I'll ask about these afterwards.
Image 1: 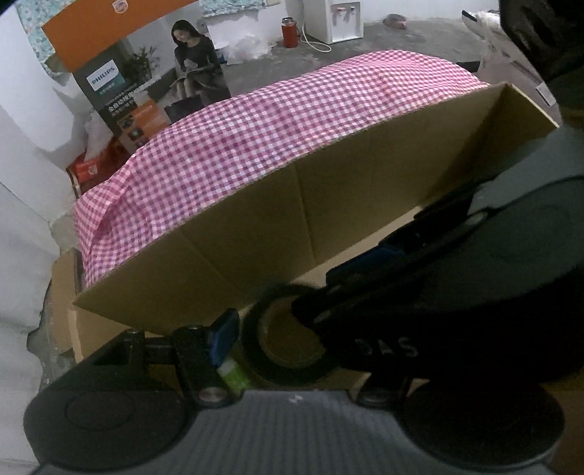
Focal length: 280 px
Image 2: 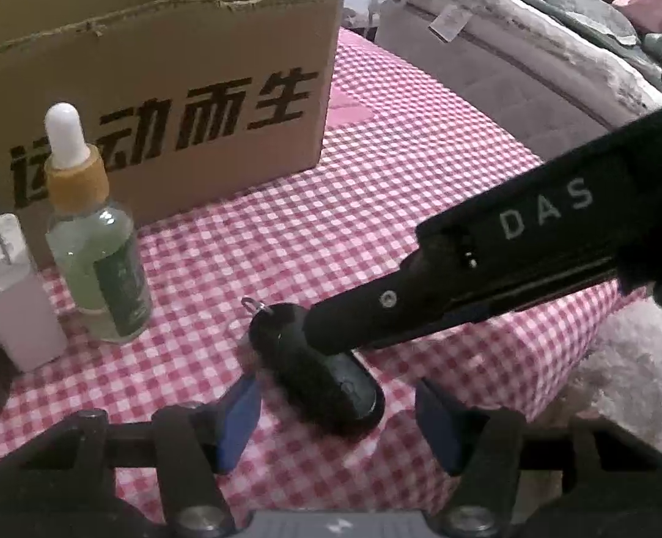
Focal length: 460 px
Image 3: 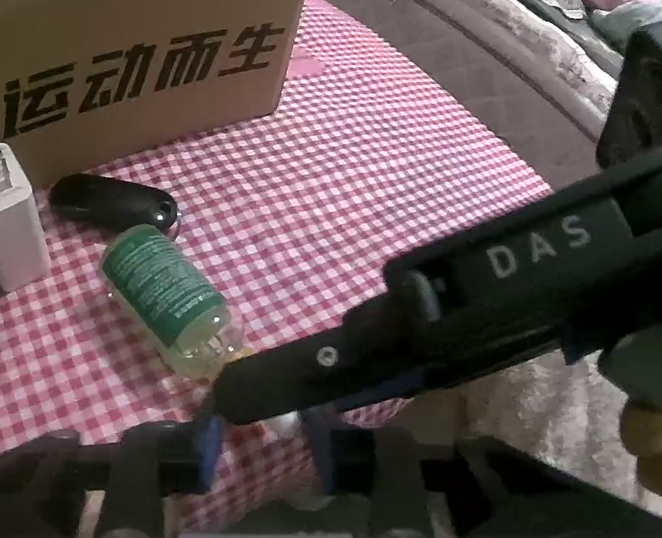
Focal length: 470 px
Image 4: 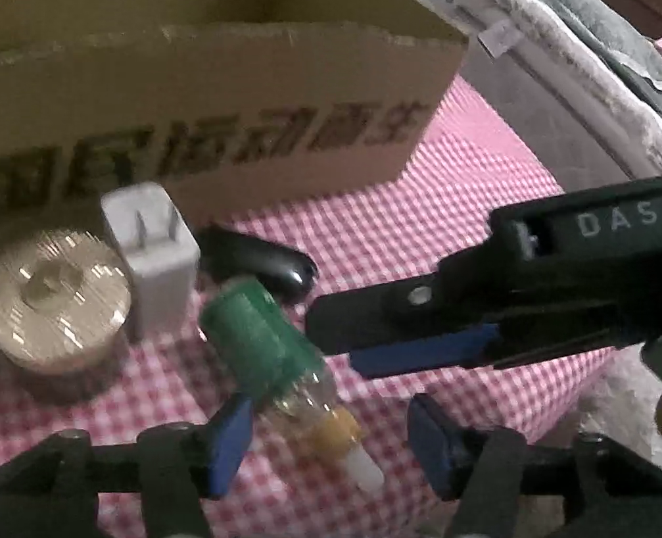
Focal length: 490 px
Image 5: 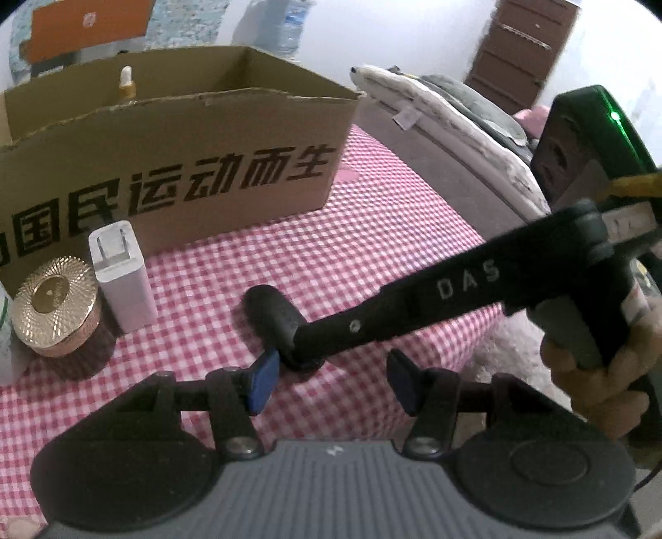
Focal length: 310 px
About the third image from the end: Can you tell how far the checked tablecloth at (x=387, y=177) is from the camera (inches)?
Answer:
11.4
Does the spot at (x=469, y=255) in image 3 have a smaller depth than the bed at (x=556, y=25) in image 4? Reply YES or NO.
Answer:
YES
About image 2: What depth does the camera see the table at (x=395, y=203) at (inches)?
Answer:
10.1
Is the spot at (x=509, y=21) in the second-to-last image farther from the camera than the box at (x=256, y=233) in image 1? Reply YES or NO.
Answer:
YES
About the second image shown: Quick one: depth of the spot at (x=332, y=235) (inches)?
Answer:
9.1
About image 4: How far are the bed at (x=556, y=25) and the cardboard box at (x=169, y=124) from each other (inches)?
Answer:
25.7
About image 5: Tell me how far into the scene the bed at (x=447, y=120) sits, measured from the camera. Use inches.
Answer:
22.4
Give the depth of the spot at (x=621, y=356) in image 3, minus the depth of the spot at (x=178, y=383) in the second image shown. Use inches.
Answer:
-2.1
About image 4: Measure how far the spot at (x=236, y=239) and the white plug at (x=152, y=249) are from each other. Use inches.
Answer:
2.4
